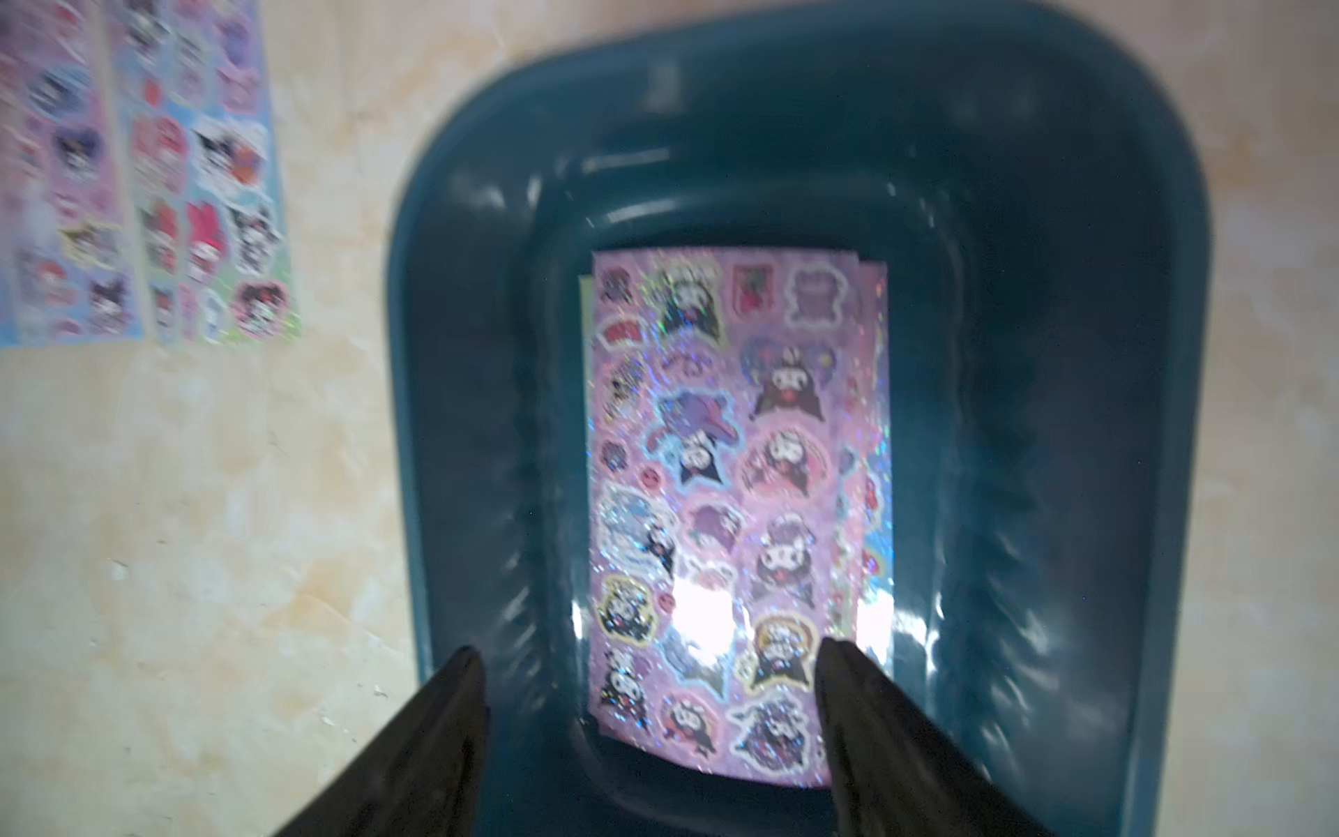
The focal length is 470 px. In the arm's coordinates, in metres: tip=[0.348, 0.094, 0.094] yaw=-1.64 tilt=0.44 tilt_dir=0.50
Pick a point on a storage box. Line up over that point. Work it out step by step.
Storage box: at (1072, 325)
Going straight down, the gripper lands at: (703, 545)
Error right in the picture ~ 0.082 m
Error up in the picture ~ 0.066 m
Picture right, in the arm's axes = (cos(yaw), sin(yaw)) = (cos(-1.64), sin(-1.64)) = (-0.069, -0.998)
Picture up, in the arm's axes = (-sin(yaw), cos(yaw)) = (0.998, -0.069)
Move = error right * picture right + error up * picture up = 0.082 * (-0.069, -0.998) + 0.066 * (0.998, -0.069) = (0.060, -0.086) m
New position = tip + move = (0.348, 0.094) + (0.060, -0.086) = (0.408, 0.008) m
Distance to move = sqrt(0.060**2 + (-0.086)**2) = 0.105 m
Already lined up (within 0.02 m)? 0.105 >= 0.02, so no
